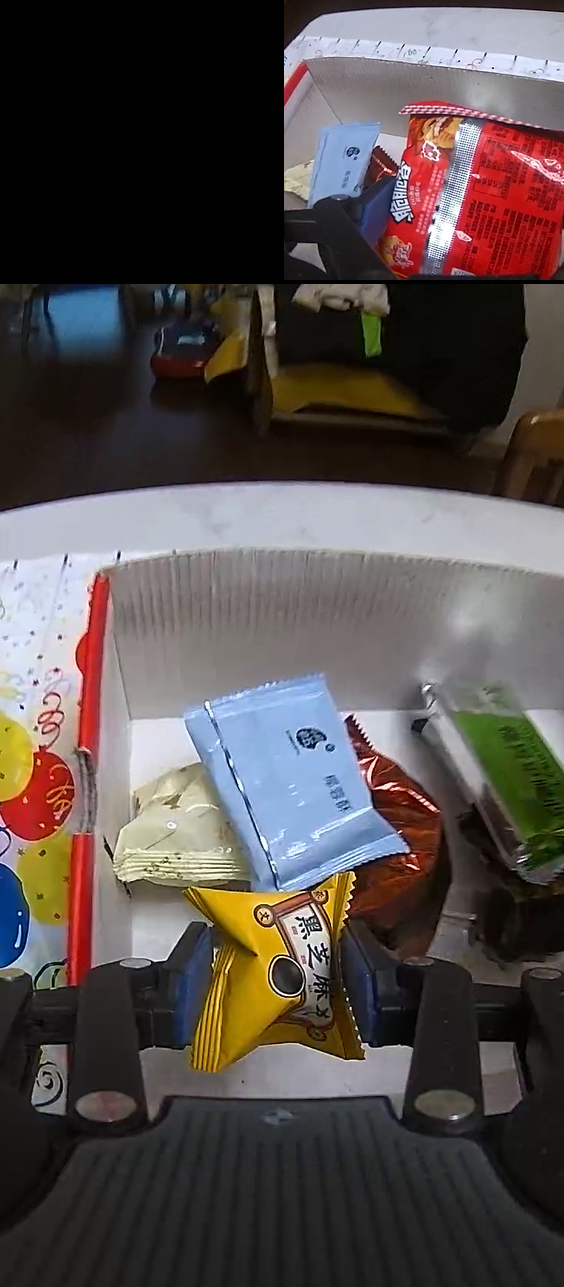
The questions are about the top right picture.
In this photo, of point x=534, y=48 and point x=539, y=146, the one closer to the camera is point x=539, y=146.
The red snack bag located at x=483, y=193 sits 12.3 centimeters from the camera.
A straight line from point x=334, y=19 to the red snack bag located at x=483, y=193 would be 48.9 centimeters long.
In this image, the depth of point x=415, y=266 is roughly 12.4 centimeters.
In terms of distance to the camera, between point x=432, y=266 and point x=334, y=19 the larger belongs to point x=334, y=19.
